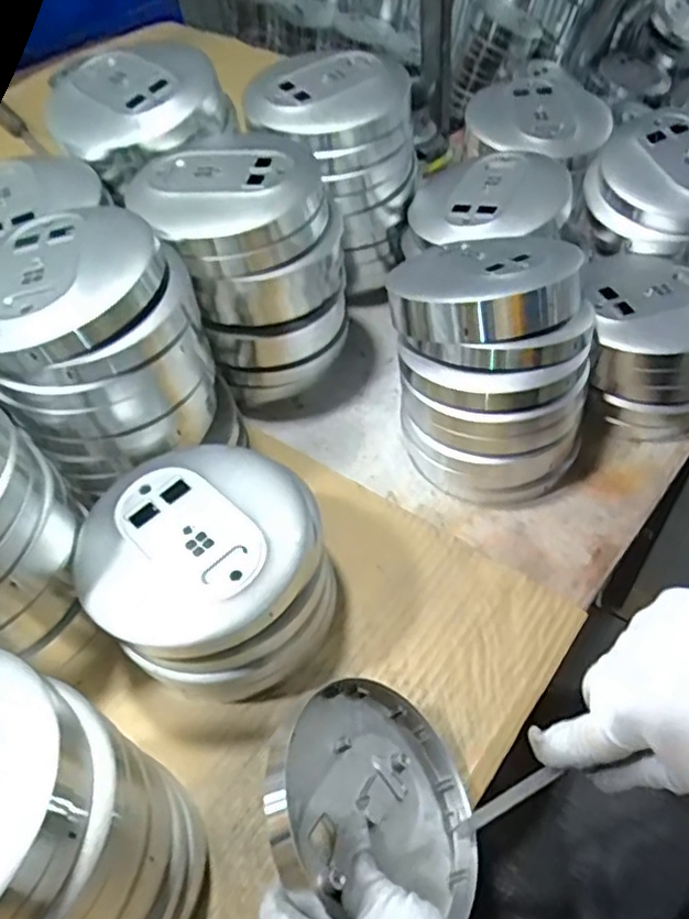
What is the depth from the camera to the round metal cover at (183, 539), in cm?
40.2
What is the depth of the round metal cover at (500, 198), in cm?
58.7
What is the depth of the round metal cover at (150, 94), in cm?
54.5
